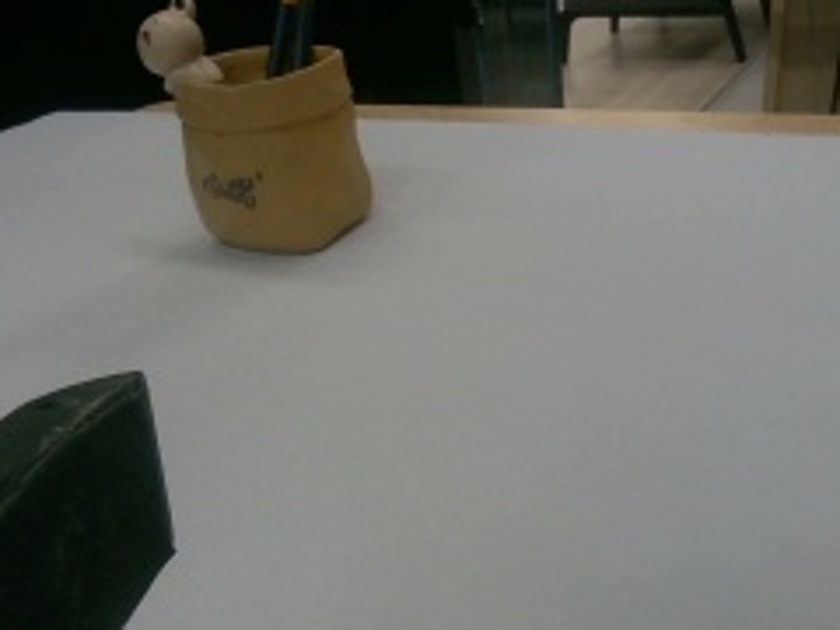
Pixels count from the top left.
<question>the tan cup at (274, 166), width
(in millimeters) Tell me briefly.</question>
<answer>Side to side, the width of the tan cup at (274, 166) is about 79 millimeters.</answer>
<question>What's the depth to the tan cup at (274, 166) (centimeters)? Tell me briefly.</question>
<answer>Seen from the camera, the tan cup at (274, 166) lies at a depth of 32.9 centimeters.</answer>
